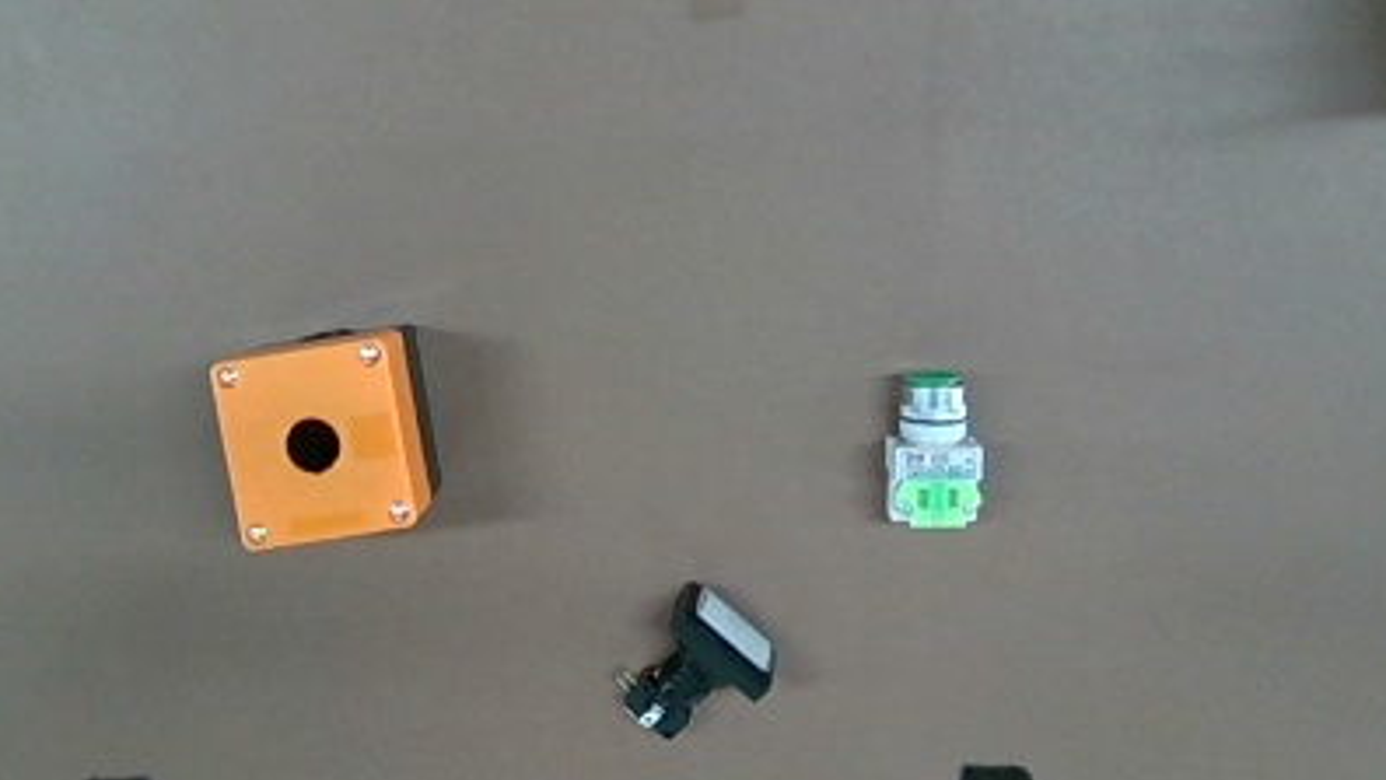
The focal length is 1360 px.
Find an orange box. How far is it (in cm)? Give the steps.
Location: (327, 417)
Edges: (226, 455), (427, 423)
Apparent span = √((427 - 226)² + (455 - 423)²) = 204 px
Real span ≈ 7.9 cm
Distance = focal length × real span / apparent span = 1360 × 7.9 / 204 = 52.7 cm
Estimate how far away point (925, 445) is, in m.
0.57
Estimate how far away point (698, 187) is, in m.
0.59
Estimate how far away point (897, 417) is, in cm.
59.4
